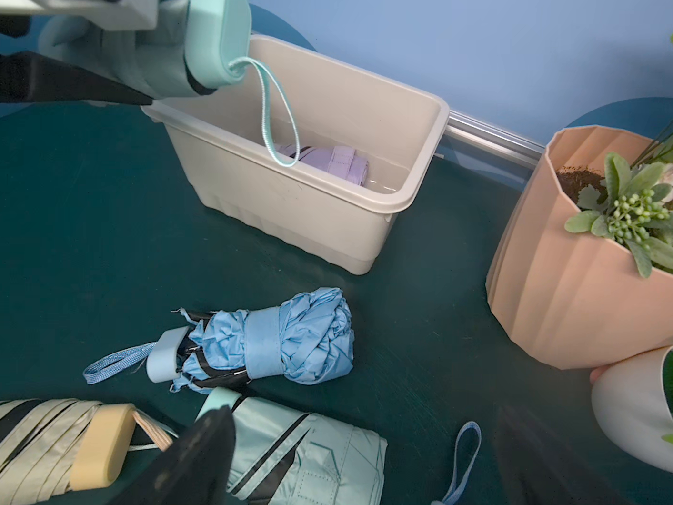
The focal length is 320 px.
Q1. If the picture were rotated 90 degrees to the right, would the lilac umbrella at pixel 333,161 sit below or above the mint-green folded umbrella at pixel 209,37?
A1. below

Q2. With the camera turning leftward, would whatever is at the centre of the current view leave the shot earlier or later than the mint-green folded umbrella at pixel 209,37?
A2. earlier

